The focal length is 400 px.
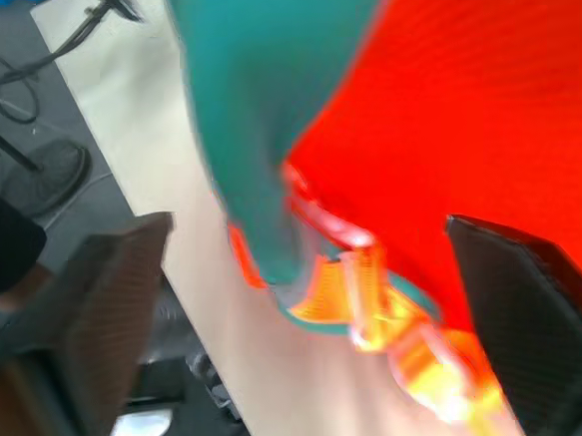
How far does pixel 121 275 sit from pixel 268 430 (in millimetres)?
155

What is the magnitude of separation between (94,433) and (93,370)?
1.2 cm

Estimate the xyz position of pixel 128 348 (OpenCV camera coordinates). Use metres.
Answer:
(-0.031, 0.025, 0.074)

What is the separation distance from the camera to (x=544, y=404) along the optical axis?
6.6 centimetres

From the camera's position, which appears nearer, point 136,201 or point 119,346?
point 119,346

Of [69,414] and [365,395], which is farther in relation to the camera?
[365,395]

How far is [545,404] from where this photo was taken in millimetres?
66

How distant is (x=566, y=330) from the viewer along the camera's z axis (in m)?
0.06

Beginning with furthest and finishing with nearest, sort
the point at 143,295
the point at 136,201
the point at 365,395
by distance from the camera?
the point at 136,201
the point at 365,395
the point at 143,295

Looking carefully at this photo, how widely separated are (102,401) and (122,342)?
0.033 feet

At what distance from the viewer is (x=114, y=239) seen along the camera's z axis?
7.5 centimetres

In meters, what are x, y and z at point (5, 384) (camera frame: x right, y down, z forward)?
(-0.038, 0.022, 0.052)

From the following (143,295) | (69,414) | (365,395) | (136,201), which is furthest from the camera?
(136,201)

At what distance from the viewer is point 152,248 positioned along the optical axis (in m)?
0.09

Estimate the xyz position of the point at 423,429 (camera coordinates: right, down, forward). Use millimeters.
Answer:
(60, 96, 178)

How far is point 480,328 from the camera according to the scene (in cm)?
8.7

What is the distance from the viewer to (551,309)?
0.209ft

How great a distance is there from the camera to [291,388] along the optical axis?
20.1 centimetres

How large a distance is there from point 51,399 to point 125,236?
3.0cm

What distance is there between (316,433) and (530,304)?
0.498ft

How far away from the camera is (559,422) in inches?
2.48

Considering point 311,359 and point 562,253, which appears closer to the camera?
point 562,253
